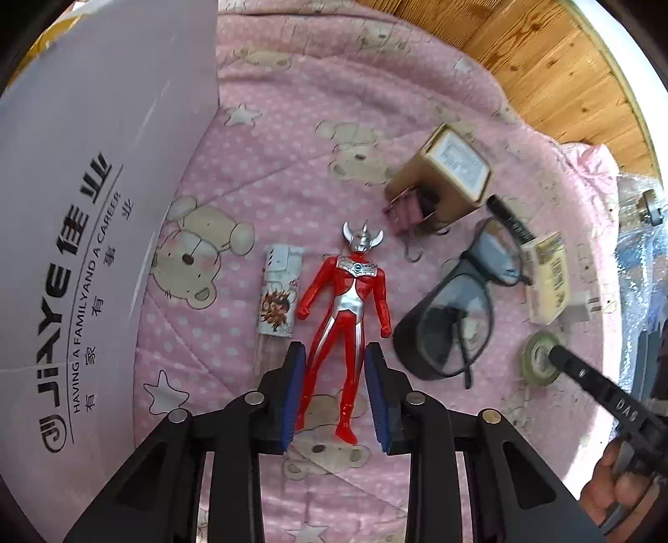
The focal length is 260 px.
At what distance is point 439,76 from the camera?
0.18 meters

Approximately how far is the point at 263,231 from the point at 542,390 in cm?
28.8

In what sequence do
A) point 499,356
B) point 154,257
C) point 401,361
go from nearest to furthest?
point 154,257 → point 401,361 → point 499,356

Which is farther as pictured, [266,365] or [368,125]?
[368,125]

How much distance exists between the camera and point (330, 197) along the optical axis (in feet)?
0.49

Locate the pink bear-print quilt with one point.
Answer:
(292, 125)

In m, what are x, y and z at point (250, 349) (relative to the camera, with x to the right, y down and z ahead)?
(-0.043, 0.034, 0.124)

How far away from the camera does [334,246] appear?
145mm

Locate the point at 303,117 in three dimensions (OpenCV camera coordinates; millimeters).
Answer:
(-22, -117, 154)

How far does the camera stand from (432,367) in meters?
0.13

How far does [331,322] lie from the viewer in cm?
12.8

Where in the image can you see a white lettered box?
[84,208]

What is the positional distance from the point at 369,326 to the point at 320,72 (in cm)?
19.7

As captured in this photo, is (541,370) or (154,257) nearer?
(154,257)

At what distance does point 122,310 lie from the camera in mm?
90

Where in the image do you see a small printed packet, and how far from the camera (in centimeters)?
[277,301], 12.6 centimeters

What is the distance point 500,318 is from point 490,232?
0.225 feet

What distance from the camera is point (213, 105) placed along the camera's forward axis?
0.13m

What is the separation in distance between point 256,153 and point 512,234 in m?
0.22

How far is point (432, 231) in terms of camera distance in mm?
162
